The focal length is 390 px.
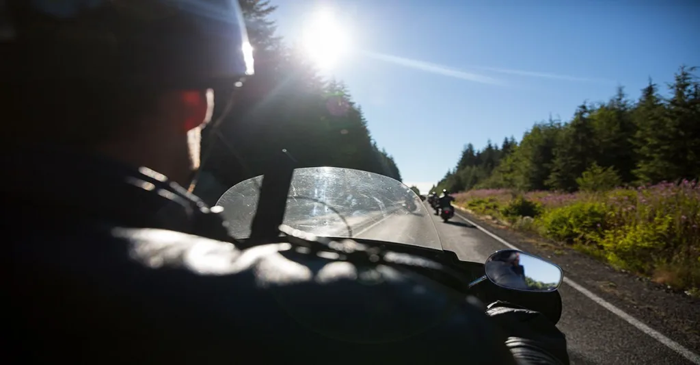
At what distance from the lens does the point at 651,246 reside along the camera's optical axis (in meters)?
8.20

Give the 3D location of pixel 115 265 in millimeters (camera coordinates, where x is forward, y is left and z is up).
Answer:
(537, 320, -113)

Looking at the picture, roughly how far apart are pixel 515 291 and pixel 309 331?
1.60 m

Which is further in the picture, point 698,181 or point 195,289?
point 698,181

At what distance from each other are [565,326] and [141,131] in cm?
478

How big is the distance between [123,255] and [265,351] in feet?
0.79

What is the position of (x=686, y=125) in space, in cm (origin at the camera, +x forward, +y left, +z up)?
(2520, -2164, 365)

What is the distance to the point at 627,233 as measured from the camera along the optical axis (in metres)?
9.27

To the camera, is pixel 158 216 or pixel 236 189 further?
pixel 236 189

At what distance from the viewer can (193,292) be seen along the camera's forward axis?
21.9 inches

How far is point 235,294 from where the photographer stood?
0.57m

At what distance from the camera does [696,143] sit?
80.9ft

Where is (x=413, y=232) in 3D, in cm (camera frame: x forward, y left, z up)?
(193, -31, -25)

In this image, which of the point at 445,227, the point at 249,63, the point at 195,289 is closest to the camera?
the point at 195,289

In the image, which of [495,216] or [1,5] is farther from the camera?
[495,216]

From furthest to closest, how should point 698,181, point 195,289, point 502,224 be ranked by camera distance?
point 502,224 → point 698,181 → point 195,289

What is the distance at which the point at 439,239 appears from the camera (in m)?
2.03

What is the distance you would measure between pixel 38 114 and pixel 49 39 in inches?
5.5

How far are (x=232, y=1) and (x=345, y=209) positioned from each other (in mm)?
956

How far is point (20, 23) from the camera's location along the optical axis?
698 mm

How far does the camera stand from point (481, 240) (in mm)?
11906

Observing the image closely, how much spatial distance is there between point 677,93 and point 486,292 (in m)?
32.2

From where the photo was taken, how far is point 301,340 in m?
0.56
